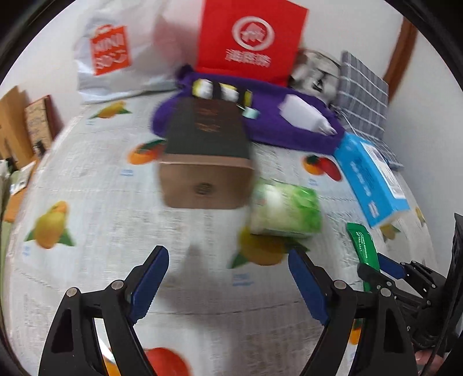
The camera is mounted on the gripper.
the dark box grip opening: 6.9 cm.
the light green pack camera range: 16.8 cm.
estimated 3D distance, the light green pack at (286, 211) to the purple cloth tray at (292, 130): 14.0 cm.
